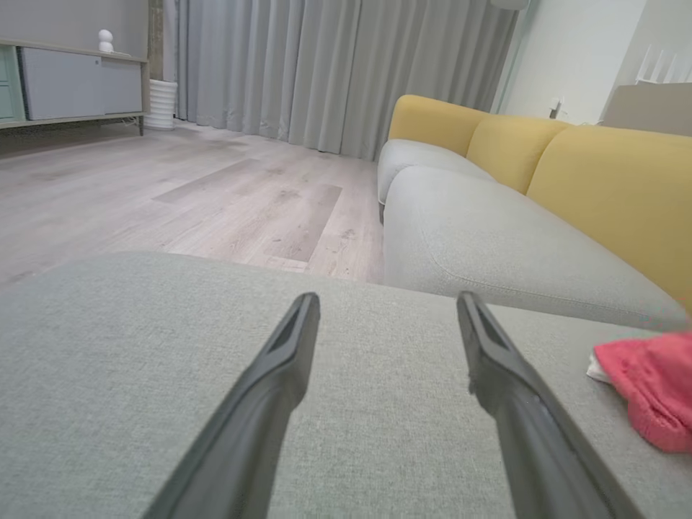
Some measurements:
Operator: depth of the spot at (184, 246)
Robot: Around 124.1 centimetres.
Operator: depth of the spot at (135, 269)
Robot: Around 37.9 centimetres.
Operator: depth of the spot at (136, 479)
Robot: Around 17.7 centimetres.
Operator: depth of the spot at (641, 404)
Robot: Around 23.4 centimetres.
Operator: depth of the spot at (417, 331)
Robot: Around 32.7 centimetres.
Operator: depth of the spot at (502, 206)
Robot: Around 98.1 centimetres.
